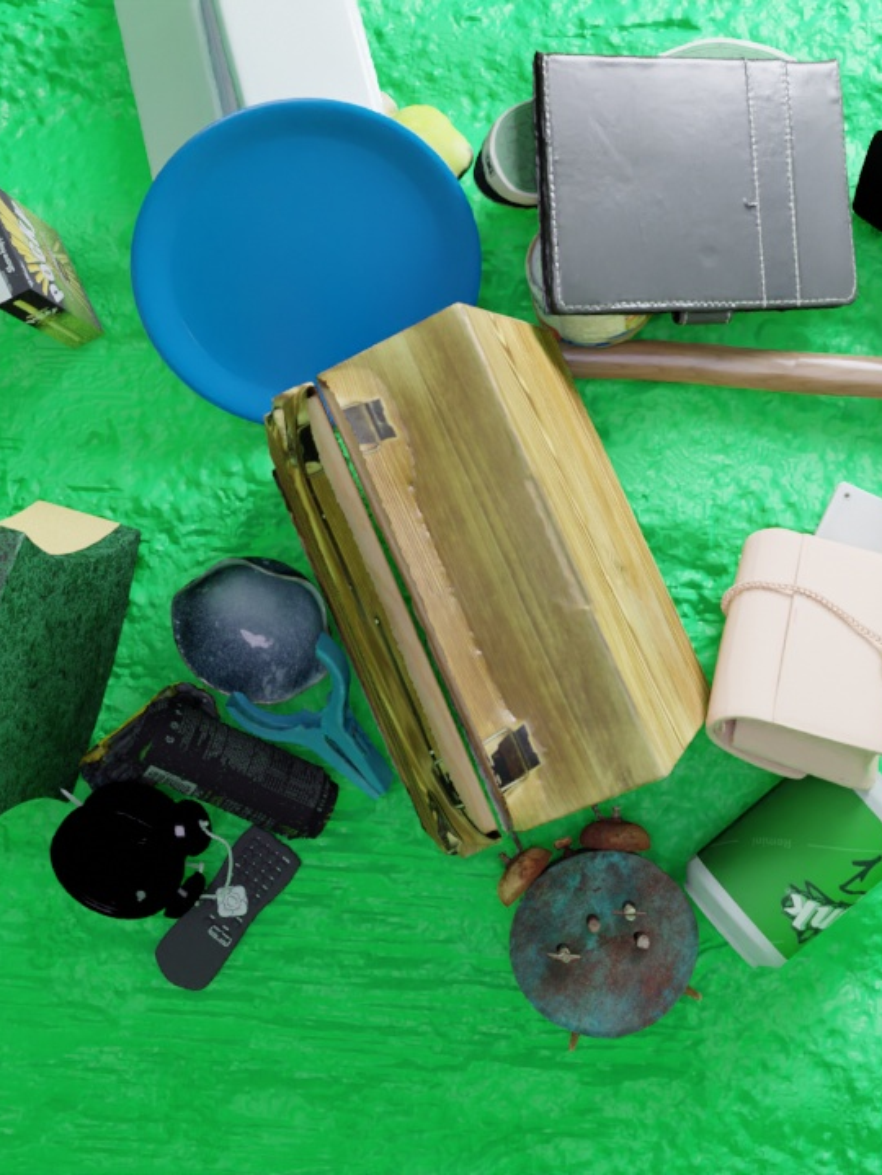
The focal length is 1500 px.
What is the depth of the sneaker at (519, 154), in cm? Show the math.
Edges: (483, 195), (750, 40)
Actual size across the view: about 20.3 cm
Apparent size = sqrt((750 - 483)^2 + (195 - 40)^2) = 309 px
Depth = focal length * actual size / apparent size = 1500 * 20.3 / 309 = 98.5 cm
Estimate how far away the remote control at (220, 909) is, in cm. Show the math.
Edges: (279, 839), (168, 980)
Actual size across the view: about 12.3 cm
Apparent size = sqrt((279 - 168)^2 + (980 - 839)^2) = 179 px
Depth = focal length * actual size / apparent size = 1500 * 12.3 / 179 = 103.1 cm
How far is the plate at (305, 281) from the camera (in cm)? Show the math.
Edges: (144, 327), (442, 159)
Actual size across the view: about 22.2 cm
Apparent size = sqrt((442 - 144)^2 + (327 - 159)^2) = 342 px
Depth = focal length * actual size / apparent size = 1500 * 22.2 / 342 = 97.4 cm
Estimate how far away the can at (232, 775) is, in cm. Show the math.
Edges: (134, 723), (331, 817)
Actual size across the view: about 14.4 cm
Apparent size = sqrt((331 - 134)^2 + (817 - 723)^2) = 218 px
Depth = focal length * actual size / apparent size = 1500 * 14.4 / 218 = 99.1 cm
